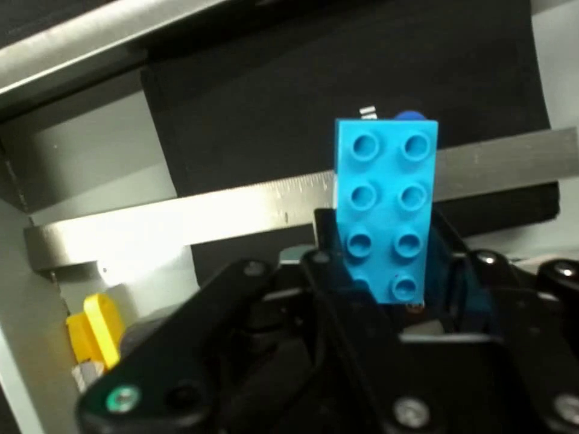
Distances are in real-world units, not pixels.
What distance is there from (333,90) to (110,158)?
0.151 m

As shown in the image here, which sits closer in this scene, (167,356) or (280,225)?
(167,356)

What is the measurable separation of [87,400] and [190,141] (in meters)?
0.209

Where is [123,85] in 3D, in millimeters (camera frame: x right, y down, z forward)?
(-107, -85, 289)

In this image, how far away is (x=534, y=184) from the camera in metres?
0.234

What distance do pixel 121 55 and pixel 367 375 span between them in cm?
24.8

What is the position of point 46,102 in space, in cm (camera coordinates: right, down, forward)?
(-15.6, -7.4, 29.0)

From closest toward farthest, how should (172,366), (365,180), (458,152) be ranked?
(172,366), (365,180), (458,152)

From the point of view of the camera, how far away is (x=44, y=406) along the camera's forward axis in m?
0.264

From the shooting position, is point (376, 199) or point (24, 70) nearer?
point (376, 199)

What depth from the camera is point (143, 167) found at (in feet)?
0.950

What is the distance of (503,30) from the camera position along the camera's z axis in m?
0.248

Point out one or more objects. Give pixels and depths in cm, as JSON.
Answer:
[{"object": "steel ruler", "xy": [250, 211], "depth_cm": 26.1}]

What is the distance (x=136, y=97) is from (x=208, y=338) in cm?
23.6

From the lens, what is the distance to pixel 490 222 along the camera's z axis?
0.780 ft

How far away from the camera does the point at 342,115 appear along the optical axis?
10.17 inches

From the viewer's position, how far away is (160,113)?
271 mm

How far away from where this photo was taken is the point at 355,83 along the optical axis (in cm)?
25.7
